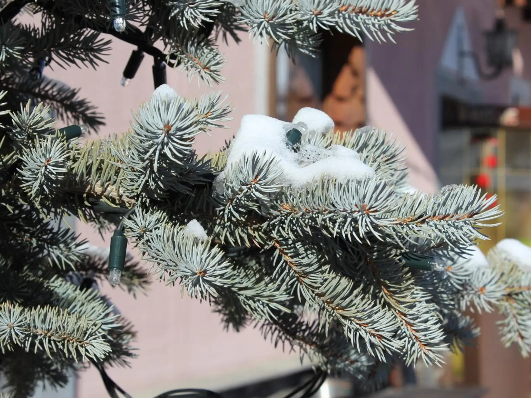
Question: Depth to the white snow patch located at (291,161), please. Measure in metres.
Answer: 1.024 metres.

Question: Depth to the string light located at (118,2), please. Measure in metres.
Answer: 1.066 metres.

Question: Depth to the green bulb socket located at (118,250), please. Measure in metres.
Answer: 1.041 metres.

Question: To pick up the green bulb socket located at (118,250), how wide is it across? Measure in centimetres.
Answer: 1.5 centimetres.

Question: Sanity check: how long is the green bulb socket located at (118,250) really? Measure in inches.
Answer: 1.5 inches.

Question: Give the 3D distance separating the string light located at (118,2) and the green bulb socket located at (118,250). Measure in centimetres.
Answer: 22.6 centimetres.

